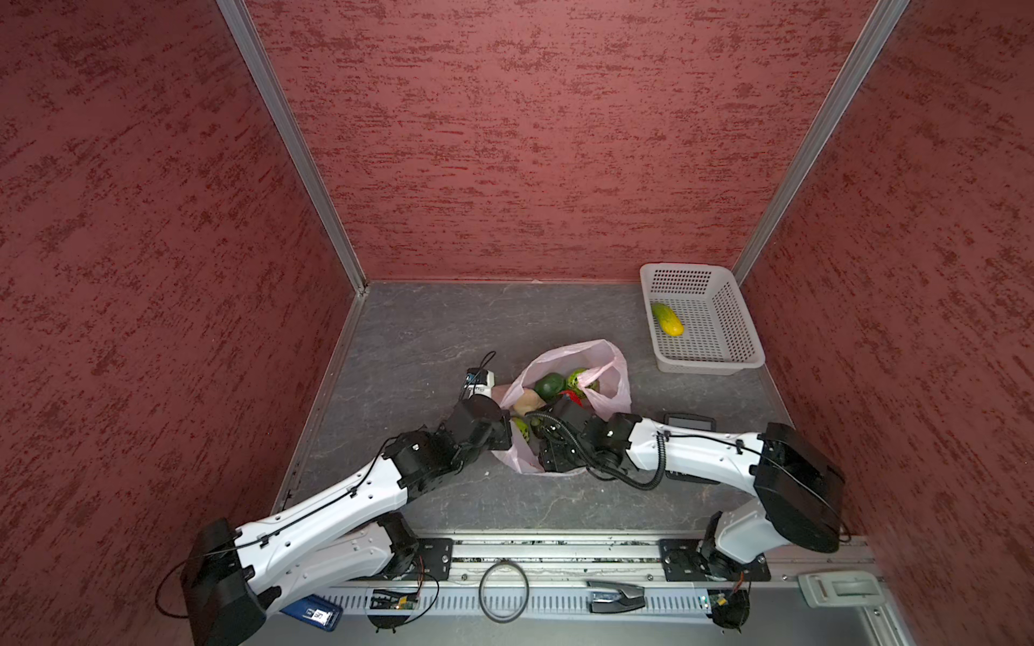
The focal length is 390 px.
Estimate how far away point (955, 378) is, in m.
0.620
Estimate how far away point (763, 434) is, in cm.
48.1
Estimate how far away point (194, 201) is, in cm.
65.1
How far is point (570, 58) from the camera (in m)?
0.783
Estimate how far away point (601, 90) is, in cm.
83.0
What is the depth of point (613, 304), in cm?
119.2
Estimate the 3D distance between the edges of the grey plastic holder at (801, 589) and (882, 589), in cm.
13.3
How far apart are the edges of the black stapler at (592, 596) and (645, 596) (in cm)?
9.6
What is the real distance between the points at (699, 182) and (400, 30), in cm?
76.0
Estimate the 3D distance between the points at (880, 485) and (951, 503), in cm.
13.2
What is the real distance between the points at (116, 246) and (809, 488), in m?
0.928
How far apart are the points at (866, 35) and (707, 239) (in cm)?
52.1
